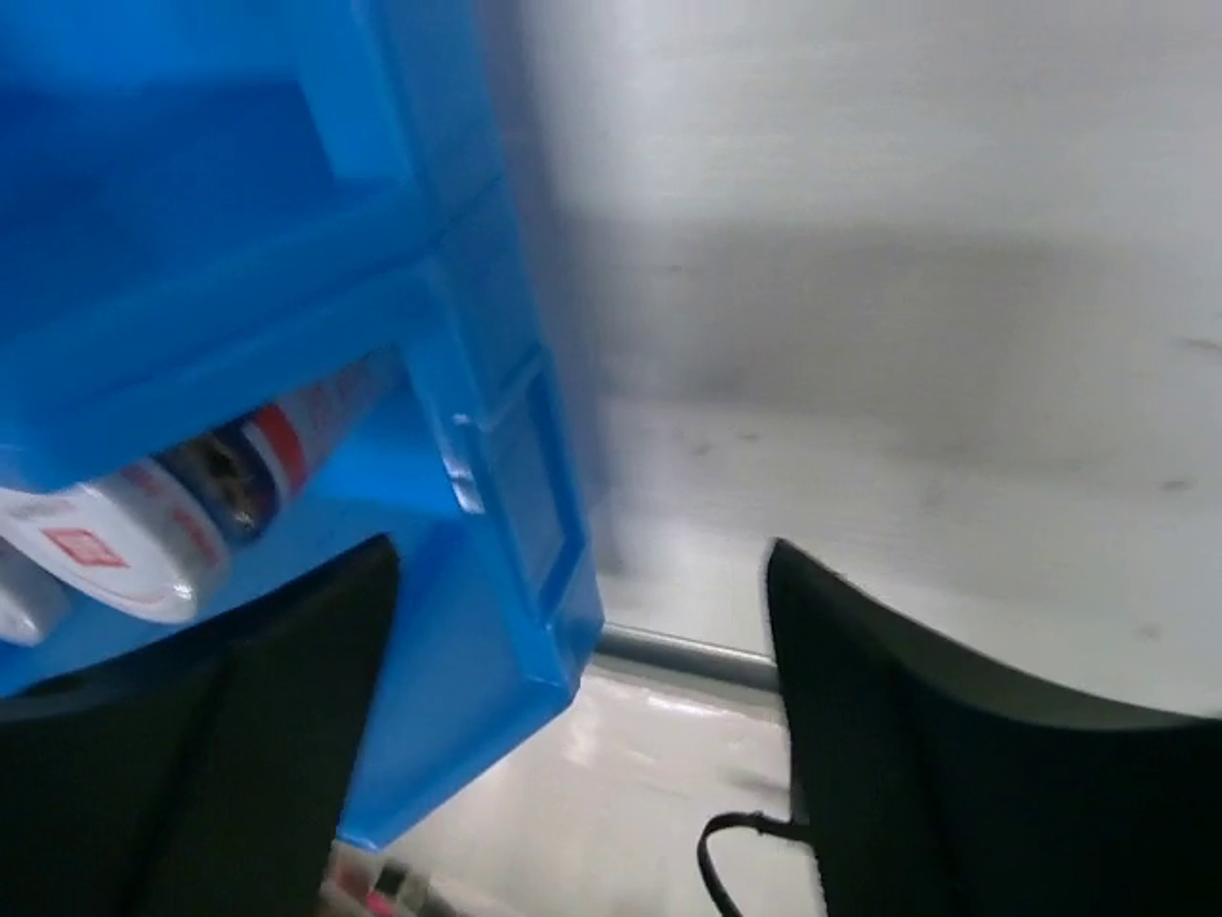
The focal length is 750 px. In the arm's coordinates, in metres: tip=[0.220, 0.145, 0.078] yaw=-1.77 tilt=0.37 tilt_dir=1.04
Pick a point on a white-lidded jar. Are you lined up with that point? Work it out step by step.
White-lidded jar: at (125, 535)
Spot straight below the gripper: (679, 363)
Error right in the picture ≈ -0.083 m
Error up in the picture ≈ 0.006 m (as if seen from straight overhead; perspective puts the point's pixel below the landing spot)
Picture right, in the arm's axes = (cos(yaw), sin(yaw)) = (cos(-1.77), sin(-1.77)) = (-0.198, -0.980)
Picture up, in the arm's axes = (-sin(yaw), cos(yaw)) = (0.980, -0.198)
Move = error right * picture right + error up * picture up = -0.083 * (-0.198, -0.980) + 0.006 * (0.980, -0.198) = (0.022, 0.080) m
Goal = tip + move = (0.220, 0.145) + (0.022, 0.080) = (0.242, 0.225) m
Distance to move = sqrt(0.022^2 + 0.080^2) = 0.083 m
Lined up (within 0.02 m)? 0.083 >= 0.02, so no
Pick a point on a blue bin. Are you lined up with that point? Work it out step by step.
Blue bin: at (256, 195)
Spot straight below the gripper: (679, 363)
Error right in the picture ≈ -0.058 m
Error up in the picture ≈ 0.062 m
Picture right, in the arm's axes = (cos(yaw), sin(yaw)) = (cos(-1.77), sin(-1.77)) = (-0.198, -0.980)
Picture up, in the arm's axes = (-sin(yaw), cos(yaw)) = (0.980, -0.198)
Move = error right * picture right + error up * picture up = -0.058 * (-0.198, -0.980) + 0.062 * (0.980, -0.198) = (0.072, 0.045) m
Goal = tip + move = (0.220, 0.145) + (0.072, 0.045) = (0.292, 0.190) m
Distance to move = sqrt(0.072^2 + 0.045^2) = 0.085 m
Lined up (within 0.02 m)? 0.085 >= 0.02, so no
